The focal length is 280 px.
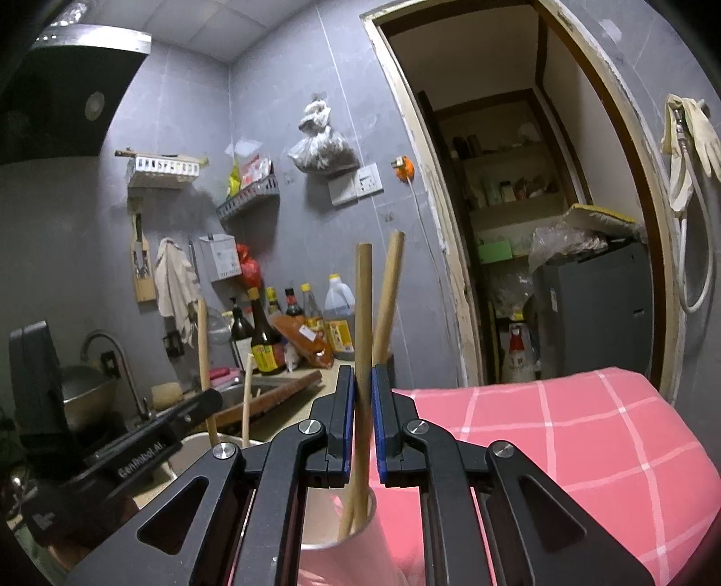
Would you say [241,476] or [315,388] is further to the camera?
[315,388]

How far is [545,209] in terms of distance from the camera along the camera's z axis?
1536 mm

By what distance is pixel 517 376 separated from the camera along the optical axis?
4.730 feet

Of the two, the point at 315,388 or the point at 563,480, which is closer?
the point at 563,480

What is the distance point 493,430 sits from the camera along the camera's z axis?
281mm

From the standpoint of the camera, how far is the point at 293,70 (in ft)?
2.653

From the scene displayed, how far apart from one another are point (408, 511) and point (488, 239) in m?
1.912

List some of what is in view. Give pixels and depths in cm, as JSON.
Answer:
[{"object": "pink checked cloth", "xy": [563, 441], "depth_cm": 21.2}, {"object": "pale cup", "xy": [361, 536], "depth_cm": 8.8}]

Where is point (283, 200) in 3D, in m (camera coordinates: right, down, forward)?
(-0.266, -0.360, 0.920)

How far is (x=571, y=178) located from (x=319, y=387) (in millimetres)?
1953

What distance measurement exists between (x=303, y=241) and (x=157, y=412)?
0.714m

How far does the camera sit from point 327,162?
73.1cm

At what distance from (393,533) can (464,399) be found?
239mm

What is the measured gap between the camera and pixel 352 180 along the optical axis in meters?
0.777

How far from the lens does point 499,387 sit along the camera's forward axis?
14.68 inches

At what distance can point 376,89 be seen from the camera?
690 millimetres

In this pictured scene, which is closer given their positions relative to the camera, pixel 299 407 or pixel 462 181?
pixel 299 407

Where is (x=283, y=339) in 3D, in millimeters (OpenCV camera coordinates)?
(-226, 116, 821)
